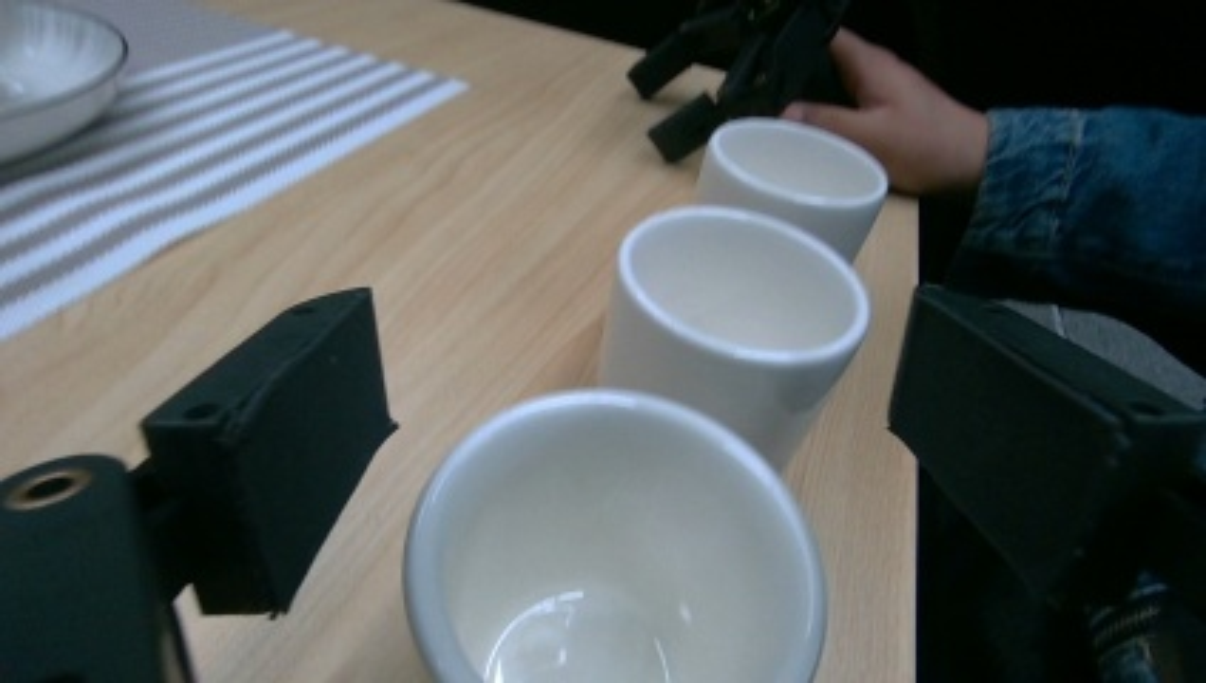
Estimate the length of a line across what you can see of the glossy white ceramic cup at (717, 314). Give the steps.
True span ~ 5.7 cm
Opposite edges: (617, 267), (841, 373)
Span in the image = sqrt((841 - 617)**2 + (373 - 267)**2) = 248 px
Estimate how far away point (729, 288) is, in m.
0.180
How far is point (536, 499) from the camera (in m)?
0.121
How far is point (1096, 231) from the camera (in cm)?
32.1
